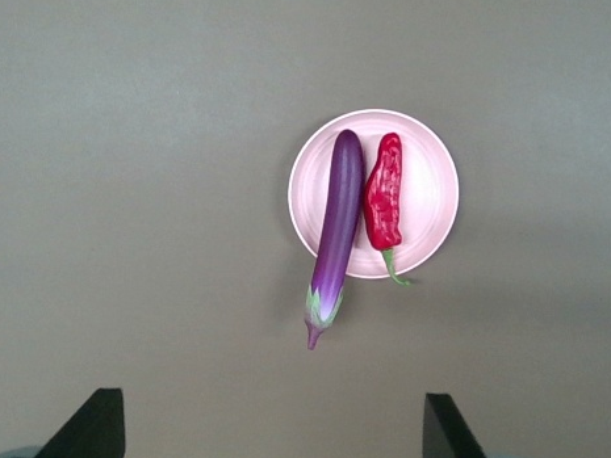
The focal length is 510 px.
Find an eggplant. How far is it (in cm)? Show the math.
Position in the image: (323, 299)
Edge pixels: (318, 337), (355, 134)
Span in the image = √((355 − 318)² + (337 − 134)²) = 206 px
Physical span ≈ 23.4 cm
Distance from the camera = focal length × physical span / span in the image = 510 × 23.4 / 206 = 57.9 cm
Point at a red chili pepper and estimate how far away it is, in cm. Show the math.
Position in the image: (383, 190)
Edge pixels: (380, 142), (388, 272)
Span in the image = √((388 − 380)² + (272 − 142)²) = 130 px
Physical span ≈ 15.2 cm
Distance from the camera = focal length × physical span / span in the image = 510 × 15.2 / 130 = 59.6 cm
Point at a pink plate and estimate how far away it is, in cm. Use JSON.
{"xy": [429, 177], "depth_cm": 60.5}
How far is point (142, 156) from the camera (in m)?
0.622
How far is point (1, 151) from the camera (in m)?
0.626
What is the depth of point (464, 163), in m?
0.611
